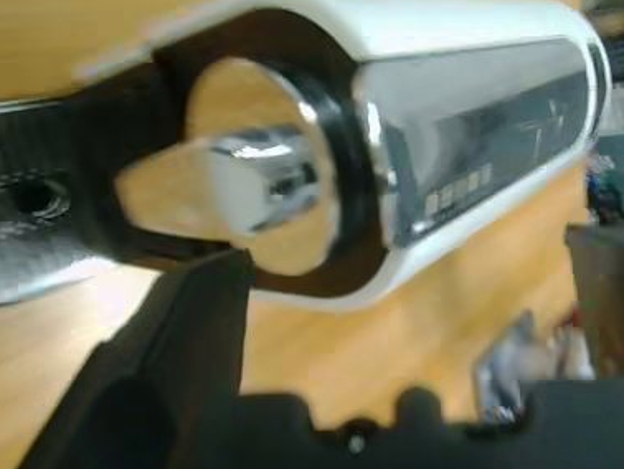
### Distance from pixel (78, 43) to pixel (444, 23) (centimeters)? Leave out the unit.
21.0

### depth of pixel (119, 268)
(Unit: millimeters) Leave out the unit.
302

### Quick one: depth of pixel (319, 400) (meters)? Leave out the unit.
0.416

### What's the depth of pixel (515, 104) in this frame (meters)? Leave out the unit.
0.168

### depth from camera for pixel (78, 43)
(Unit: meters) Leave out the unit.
0.288

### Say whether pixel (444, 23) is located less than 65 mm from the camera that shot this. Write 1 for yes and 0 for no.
0

